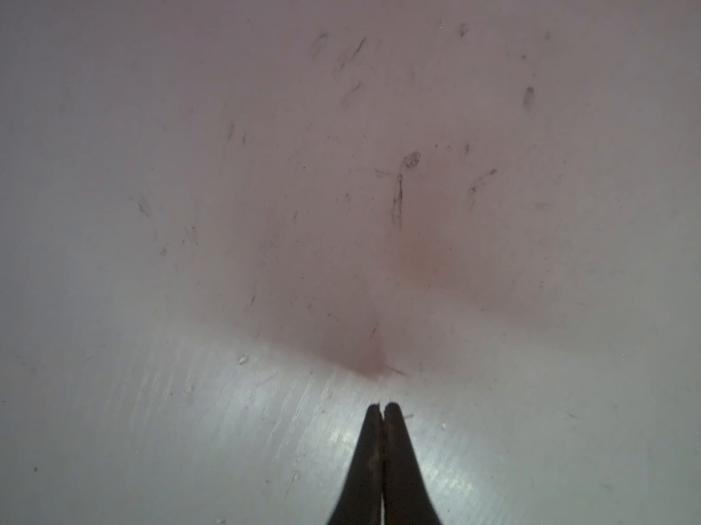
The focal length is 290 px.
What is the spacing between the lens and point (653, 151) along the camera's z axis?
9.1 centimetres

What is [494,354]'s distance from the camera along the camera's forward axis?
0.11 meters

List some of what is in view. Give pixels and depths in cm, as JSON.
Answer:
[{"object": "bare table", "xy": [137, 271], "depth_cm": 11.0}]

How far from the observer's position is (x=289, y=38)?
0.313 feet

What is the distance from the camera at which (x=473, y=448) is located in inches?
4.40

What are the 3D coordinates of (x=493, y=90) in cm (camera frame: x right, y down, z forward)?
(4.8, -5.4, 9.3)

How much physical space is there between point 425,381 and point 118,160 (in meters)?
0.13

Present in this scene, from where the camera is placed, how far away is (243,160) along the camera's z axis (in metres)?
0.10

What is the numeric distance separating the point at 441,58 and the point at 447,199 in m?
0.04

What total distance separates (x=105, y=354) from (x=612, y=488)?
7.93 inches

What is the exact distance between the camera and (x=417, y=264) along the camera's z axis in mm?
103

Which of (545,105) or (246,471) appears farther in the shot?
(246,471)

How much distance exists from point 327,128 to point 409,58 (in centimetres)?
3.4

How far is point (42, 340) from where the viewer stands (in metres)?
0.12

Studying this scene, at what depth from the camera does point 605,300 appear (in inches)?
3.93

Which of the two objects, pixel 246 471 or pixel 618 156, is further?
pixel 246 471

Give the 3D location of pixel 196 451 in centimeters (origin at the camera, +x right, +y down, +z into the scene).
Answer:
(-5.8, 6.8, 11.9)
